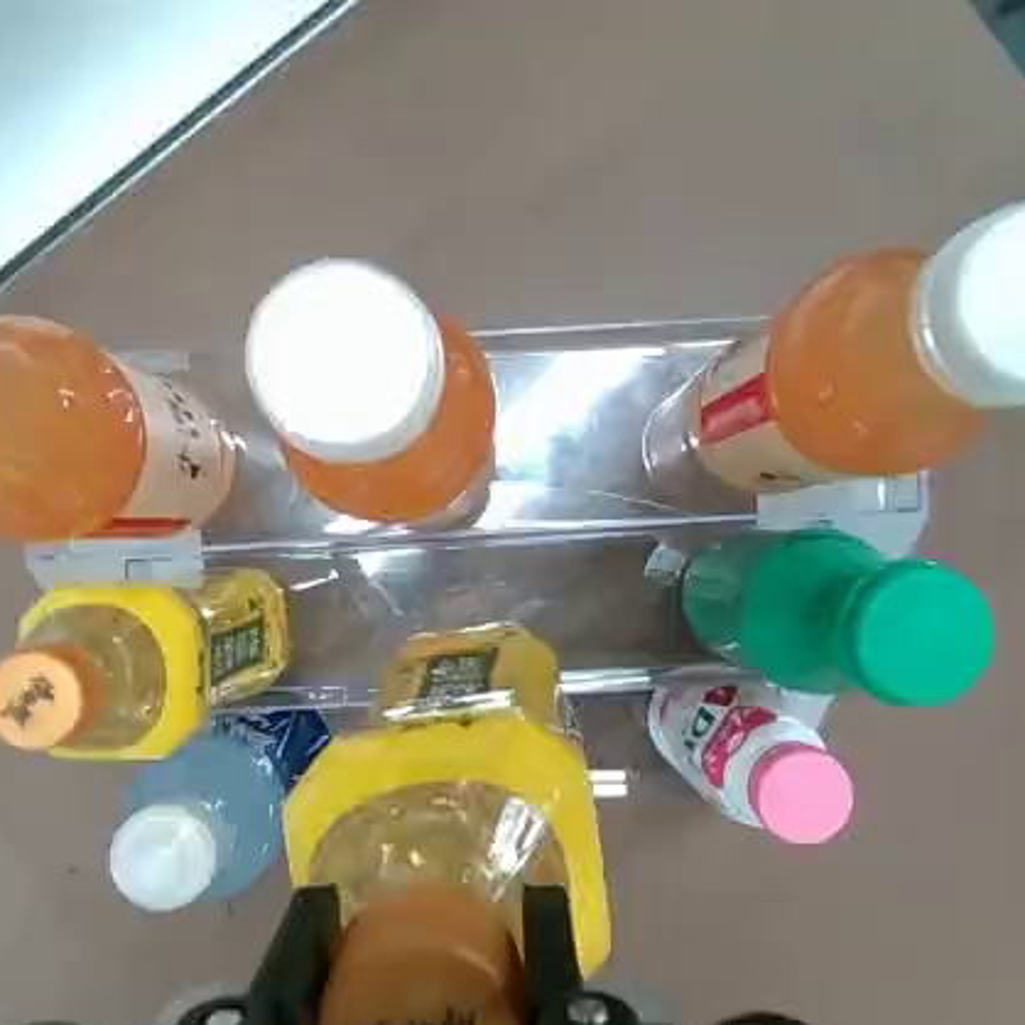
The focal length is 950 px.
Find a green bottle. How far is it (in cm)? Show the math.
Pixel: (815, 611)
Edges: (826, 691), (849, 536)
Size in pixels = sqrt((849 - 826)^2 + (691 - 536)^2) = 157 px
Real size ≈ 5.9 cm
Depth = focal length * real size / size in pixels = 950 * 5.9 / 157 = 35.7 cm
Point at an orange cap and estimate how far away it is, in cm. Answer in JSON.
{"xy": [422, 1004], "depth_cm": 12.8}
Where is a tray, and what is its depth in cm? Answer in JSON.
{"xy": [614, 521], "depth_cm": 38.5}
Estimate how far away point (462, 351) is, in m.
0.242
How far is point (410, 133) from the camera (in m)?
0.562
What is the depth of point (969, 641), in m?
0.281
